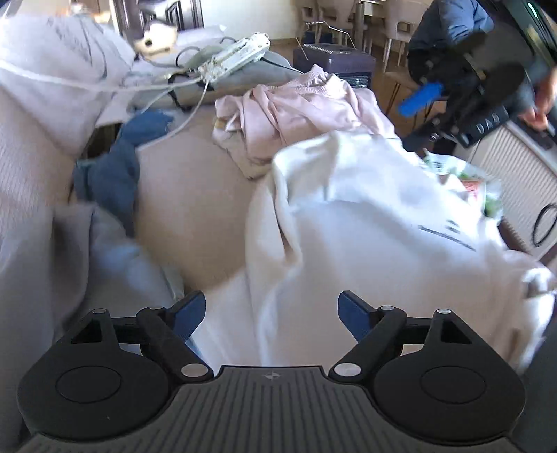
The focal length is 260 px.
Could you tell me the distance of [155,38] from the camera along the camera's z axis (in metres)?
1.035

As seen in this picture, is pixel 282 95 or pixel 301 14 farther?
pixel 301 14

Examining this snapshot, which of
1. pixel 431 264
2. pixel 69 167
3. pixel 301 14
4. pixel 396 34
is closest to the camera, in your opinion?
pixel 431 264

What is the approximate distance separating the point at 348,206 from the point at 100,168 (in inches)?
13.68

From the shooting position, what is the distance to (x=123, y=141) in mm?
388

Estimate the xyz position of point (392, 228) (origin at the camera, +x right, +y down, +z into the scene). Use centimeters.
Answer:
(13.7, -0.5, 27.2)

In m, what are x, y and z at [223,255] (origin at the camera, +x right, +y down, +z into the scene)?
(-0.051, 0.024, 0.279)

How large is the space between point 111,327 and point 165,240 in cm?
23.2

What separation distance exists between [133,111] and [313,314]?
0.566m

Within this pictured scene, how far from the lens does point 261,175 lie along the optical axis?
0.334 metres

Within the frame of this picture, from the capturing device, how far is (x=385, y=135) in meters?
0.352

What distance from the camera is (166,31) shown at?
1040 mm

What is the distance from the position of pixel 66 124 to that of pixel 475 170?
975 mm

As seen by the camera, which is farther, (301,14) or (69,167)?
(301,14)

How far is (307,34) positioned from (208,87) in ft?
9.675

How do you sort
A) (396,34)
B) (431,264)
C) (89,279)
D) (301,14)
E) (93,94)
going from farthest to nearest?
(301,14) → (396,34) → (93,94) → (431,264) → (89,279)

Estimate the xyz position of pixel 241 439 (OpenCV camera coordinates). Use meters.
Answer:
(-0.006, 0.040, 0.039)

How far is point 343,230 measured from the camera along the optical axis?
0.885 feet

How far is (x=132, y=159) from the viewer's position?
362 mm

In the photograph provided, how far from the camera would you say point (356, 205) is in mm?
280

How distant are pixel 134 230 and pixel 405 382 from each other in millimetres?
331

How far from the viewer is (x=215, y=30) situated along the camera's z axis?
1.356m

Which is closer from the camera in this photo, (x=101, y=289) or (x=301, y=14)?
(x=101, y=289)
